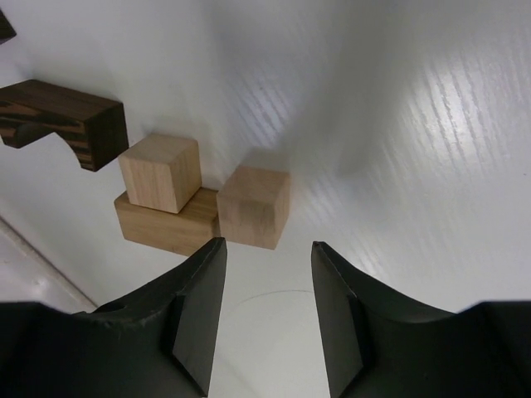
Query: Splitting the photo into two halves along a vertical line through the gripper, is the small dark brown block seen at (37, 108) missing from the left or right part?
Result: right
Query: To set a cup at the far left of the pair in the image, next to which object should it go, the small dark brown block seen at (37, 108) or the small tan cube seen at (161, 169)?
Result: the small dark brown block
